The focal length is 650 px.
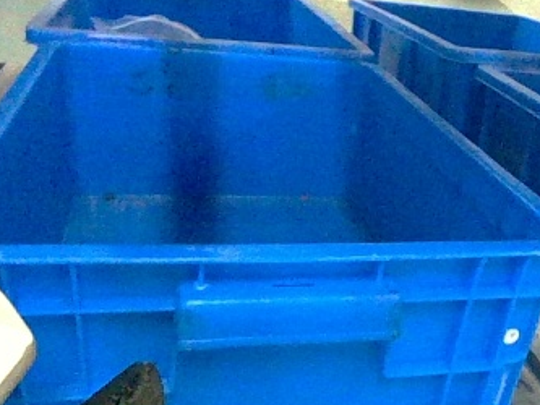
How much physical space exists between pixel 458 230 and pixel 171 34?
509 mm

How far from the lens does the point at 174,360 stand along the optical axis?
12.20 inches

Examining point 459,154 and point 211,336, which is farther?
point 459,154

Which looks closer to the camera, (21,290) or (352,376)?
(21,290)

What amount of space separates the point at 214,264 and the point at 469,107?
0.566 metres

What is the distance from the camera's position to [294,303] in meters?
0.292

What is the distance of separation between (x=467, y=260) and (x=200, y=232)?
0.386 meters

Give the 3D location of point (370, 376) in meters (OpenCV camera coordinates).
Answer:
(0.054, 0.094, 0.339)

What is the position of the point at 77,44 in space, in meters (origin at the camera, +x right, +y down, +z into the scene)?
(-0.178, -0.147, 0.652)

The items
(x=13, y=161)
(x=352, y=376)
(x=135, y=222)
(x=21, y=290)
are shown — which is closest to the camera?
(x=21, y=290)

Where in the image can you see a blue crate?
[261, 232]

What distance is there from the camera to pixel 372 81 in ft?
2.198

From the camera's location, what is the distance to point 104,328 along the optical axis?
0.301m

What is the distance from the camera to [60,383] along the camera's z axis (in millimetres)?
313

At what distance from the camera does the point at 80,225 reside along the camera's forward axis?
0.654m

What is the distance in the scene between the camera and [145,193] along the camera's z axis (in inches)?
28.29

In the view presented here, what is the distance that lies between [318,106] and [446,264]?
1.372 feet

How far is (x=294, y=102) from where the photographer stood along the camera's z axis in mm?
701
